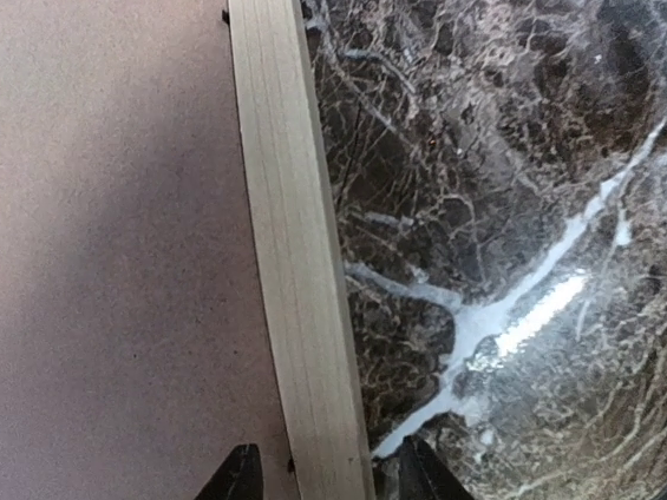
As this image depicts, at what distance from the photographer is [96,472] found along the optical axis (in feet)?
0.37

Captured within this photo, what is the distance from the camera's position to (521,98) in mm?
113

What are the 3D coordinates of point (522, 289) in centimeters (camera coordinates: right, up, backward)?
(5.7, -1.2, -11.3)

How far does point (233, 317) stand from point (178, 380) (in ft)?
0.09

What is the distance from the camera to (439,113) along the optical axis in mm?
116

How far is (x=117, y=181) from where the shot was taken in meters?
0.11

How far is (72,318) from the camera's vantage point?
11.3cm

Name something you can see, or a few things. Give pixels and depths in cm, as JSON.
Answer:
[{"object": "wood moulding", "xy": [291, 258], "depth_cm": 11.5}, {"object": "backing board", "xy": [97, 258], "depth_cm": 11.4}]

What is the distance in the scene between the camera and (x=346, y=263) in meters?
0.12

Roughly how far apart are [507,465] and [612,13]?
0.16m

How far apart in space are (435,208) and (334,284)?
37 millimetres

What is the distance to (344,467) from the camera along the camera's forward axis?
0.11m

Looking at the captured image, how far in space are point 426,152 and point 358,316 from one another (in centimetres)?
5.3

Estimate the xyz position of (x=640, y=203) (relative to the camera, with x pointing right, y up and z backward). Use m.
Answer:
(0.102, 0.015, -0.108)

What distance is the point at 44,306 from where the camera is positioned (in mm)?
113
